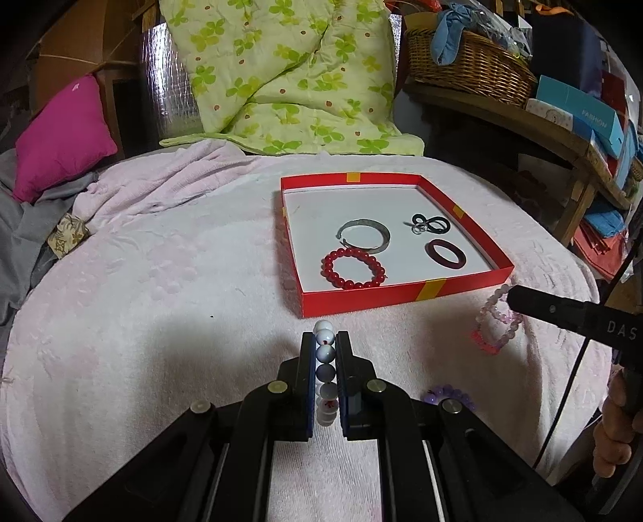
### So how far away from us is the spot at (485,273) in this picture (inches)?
about 9.1 inches

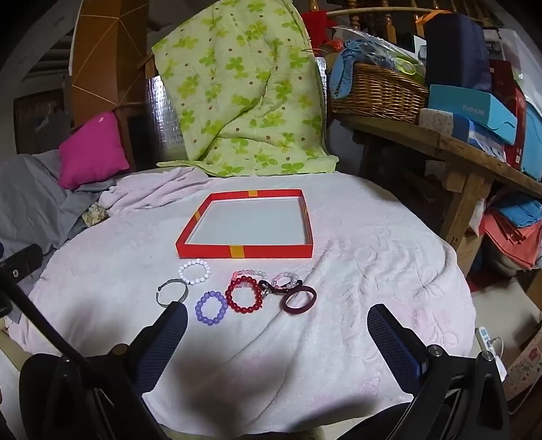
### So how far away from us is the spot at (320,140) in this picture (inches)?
about 41.9 inches

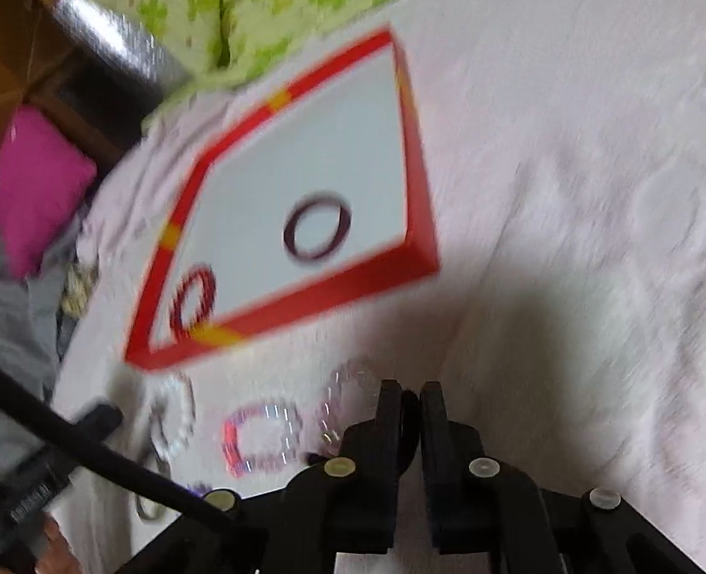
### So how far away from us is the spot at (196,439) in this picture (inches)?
about 9.1 inches

